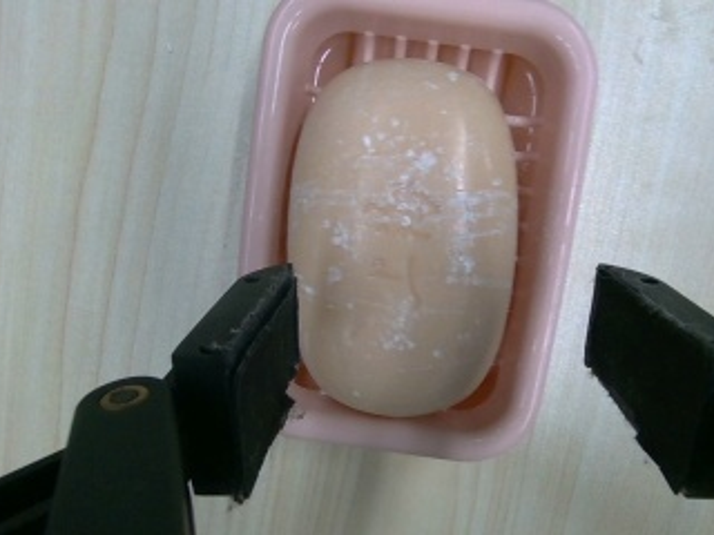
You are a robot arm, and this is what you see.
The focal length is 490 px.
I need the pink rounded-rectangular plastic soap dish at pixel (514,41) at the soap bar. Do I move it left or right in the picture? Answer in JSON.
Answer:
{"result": "left"}
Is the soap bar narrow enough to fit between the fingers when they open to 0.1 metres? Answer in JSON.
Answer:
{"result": true}
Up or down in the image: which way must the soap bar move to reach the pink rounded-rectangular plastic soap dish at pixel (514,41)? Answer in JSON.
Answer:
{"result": "up"}
